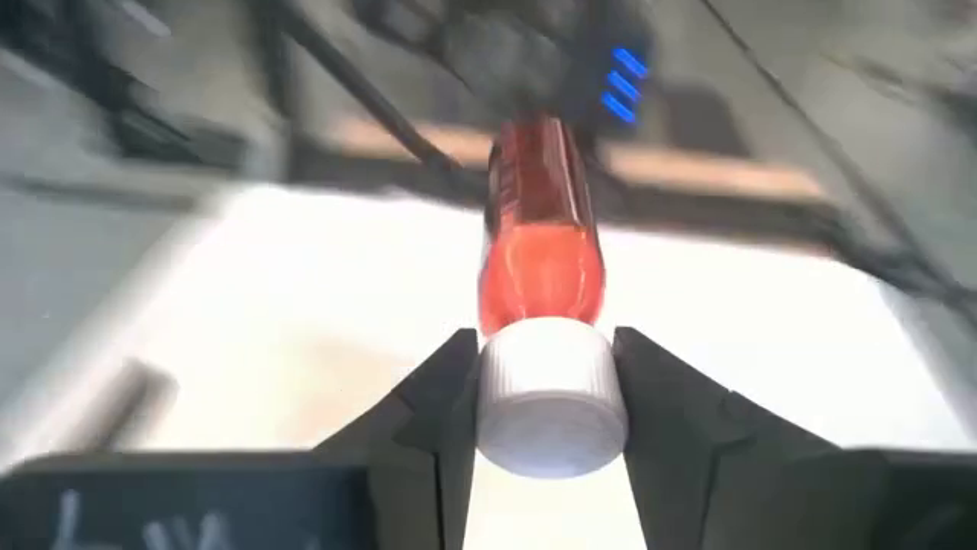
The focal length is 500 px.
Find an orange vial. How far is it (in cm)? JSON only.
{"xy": [551, 405], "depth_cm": 8.1}
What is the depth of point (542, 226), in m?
0.112
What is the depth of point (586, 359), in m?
0.086
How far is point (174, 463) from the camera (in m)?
0.037
